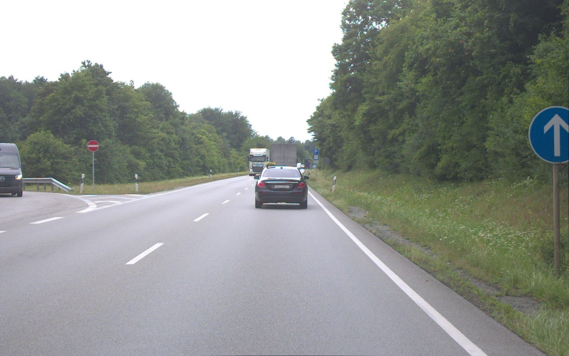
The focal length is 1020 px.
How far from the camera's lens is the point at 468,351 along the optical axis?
8.07 m

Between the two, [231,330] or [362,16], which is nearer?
[231,330]

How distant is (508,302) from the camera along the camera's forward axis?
11084 mm

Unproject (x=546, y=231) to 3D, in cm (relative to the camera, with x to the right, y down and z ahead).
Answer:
(536, 115, 2064)

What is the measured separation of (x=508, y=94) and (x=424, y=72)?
15.9 meters

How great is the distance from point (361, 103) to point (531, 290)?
5841 cm

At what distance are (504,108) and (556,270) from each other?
20.9 metres

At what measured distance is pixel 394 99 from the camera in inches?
2058

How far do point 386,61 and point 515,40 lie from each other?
26260 mm

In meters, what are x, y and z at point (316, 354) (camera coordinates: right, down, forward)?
(0.27, 1.39, 7.89)

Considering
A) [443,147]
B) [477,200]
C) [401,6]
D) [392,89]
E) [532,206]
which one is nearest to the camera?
[532,206]

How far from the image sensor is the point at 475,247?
17.9 m

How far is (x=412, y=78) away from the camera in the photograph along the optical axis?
1965 inches

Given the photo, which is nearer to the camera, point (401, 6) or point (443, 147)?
point (443, 147)

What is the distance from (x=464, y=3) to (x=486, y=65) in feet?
19.1

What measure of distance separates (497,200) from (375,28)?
3808 cm

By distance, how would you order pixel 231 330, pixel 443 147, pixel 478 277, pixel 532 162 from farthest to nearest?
pixel 443 147
pixel 532 162
pixel 478 277
pixel 231 330

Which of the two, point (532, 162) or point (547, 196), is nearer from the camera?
point (547, 196)

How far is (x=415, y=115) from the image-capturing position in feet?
154

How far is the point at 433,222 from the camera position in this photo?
23.7 metres

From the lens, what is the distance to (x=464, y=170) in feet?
124

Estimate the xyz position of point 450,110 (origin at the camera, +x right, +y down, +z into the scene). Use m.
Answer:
(6.45, -2.43, 38.95)

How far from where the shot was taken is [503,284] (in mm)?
13027
